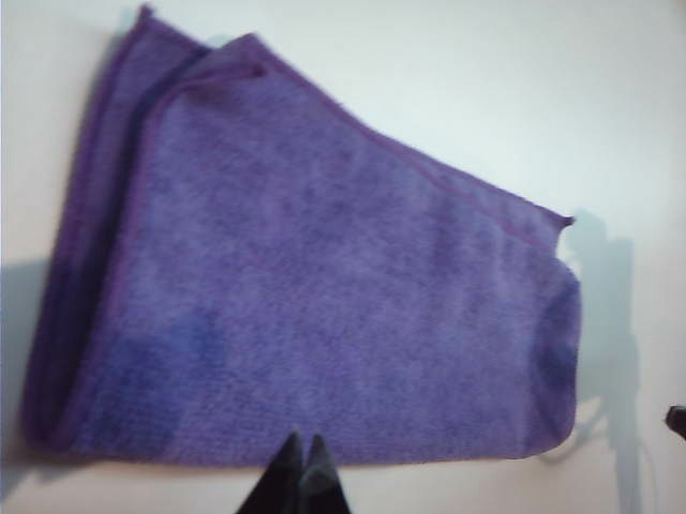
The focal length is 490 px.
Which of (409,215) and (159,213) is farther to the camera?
(409,215)

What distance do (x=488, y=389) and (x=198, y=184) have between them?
212 mm

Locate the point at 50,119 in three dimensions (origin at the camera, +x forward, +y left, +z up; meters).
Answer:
(0.141, 0.087, 0.040)

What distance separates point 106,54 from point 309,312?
0.110m

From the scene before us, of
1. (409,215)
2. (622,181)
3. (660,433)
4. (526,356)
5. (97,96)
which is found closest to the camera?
(97,96)

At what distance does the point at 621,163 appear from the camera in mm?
411

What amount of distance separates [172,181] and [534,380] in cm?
26.5

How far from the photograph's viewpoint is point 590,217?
0.380 meters

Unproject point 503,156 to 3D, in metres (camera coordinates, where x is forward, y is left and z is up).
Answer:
(0.296, -0.092, 0.062)

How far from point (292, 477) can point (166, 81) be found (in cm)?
12.1

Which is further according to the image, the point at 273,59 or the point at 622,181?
the point at 622,181

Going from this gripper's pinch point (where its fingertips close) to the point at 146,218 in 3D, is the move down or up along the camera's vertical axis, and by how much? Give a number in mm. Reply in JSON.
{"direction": "up", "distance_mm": 49}

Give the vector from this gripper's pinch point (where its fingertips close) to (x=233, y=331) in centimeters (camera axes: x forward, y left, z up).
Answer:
(7.1, 3.1, 1.3)

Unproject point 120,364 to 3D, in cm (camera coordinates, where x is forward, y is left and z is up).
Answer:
(14.0, 6.6, -3.0)

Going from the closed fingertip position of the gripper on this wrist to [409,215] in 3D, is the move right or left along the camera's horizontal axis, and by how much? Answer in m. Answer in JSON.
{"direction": "right", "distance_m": 0.037}

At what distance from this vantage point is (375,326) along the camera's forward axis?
22.1 cm

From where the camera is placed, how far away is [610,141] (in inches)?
15.58

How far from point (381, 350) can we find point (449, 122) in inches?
4.99

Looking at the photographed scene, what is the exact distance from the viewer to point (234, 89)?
0.161 m

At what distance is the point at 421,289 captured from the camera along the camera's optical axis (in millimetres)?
242

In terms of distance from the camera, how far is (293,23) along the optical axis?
0.193 meters

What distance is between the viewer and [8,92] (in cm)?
13.4

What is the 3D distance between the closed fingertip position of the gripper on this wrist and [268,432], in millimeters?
91

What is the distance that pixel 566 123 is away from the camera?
346 millimetres

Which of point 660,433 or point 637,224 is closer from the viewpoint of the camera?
point 637,224

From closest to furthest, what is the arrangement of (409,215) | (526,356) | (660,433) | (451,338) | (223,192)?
1. (223,192)
2. (409,215)
3. (451,338)
4. (526,356)
5. (660,433)

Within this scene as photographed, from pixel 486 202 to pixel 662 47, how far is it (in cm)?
33.5
